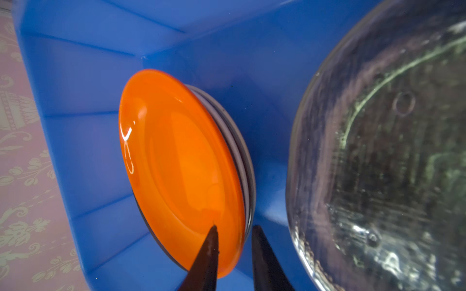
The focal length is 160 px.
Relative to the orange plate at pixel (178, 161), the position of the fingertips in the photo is lower.
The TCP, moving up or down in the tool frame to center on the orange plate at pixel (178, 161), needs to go 0.3 cm up.
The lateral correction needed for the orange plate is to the left.
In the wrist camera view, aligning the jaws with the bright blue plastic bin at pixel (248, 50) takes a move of 1.0 cm to the right and 9.1 cm up.
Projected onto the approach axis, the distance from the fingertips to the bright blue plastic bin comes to 7.2 cm.
